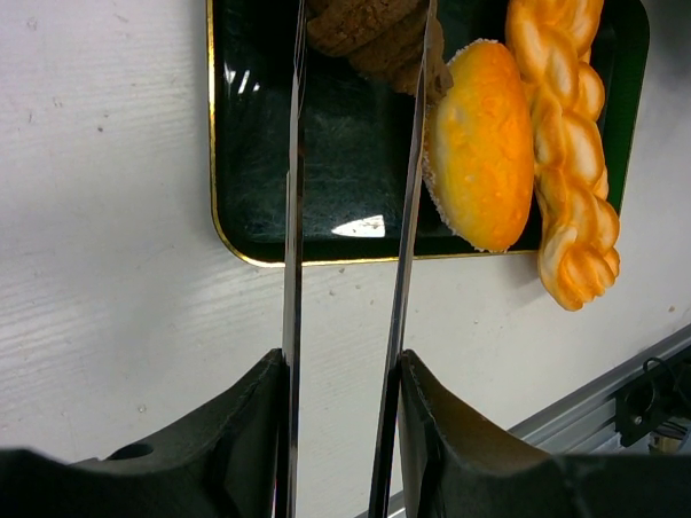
**If the photo were read like a map with north at the top, which of the orange oval roll seen at (477, 154) or the orange braided loaf seen at (551, 33) would be further south?**
The orange oval roll

**Would the orange oval roll seen at (477, 154) get closer to the centre if the camera's view shifted right?**
Yes

**If something struck the orange oval roll seen at (477, 154) on its right as seen in the photo, would the orange oval roll seen at (477, 154) move toward the middle or the edge of the frame?**
The middle

